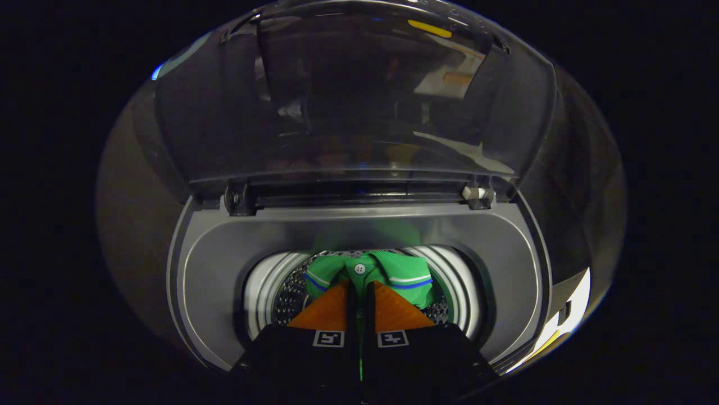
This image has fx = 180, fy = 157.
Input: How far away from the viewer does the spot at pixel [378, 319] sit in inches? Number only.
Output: 3.3
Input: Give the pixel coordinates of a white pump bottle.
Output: not in frame
